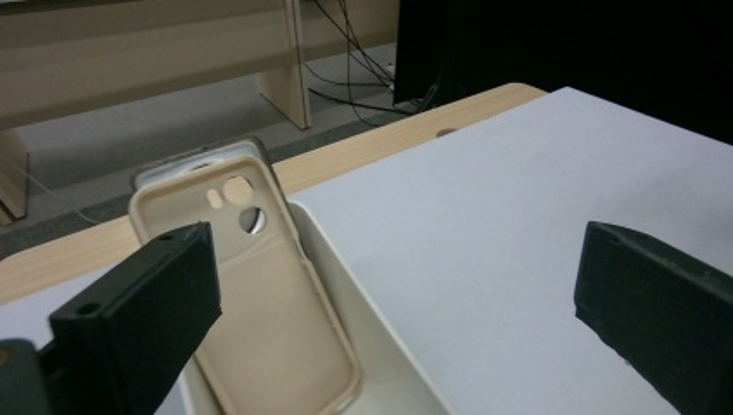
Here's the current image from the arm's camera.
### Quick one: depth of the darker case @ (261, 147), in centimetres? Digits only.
24

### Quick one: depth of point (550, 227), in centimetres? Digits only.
37

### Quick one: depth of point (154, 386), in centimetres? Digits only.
7

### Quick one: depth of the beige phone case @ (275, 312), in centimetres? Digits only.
23

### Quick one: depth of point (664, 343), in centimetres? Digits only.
7

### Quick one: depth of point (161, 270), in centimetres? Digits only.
7

